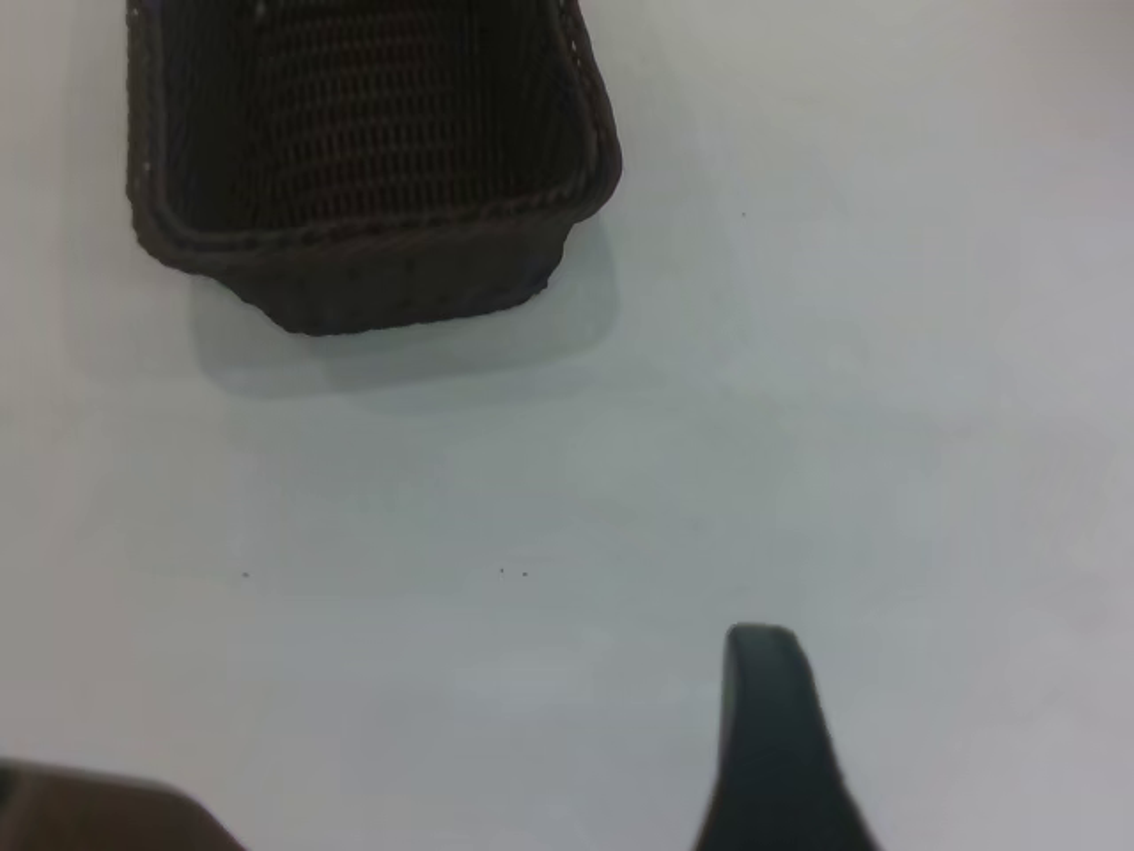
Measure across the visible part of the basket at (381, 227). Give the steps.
True size ≈ 20.1 cm
Edge pixels: (128, 167), (621, 167)
Size in pixels = 621 − 128 = 493 px
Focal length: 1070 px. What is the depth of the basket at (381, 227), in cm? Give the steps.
Distance from the camera = focal length × true size / size in pixels = 1070 × 20.1 / 493 = 43.6 cm
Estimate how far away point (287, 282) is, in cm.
44.5
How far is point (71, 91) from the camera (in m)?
0.596
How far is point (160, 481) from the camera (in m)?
0.479
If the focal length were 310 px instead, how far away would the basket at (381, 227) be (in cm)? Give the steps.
Distance from the camera = focal length × true size / size in pixels = 310 × 20.1 / 493 = 12.6 cm
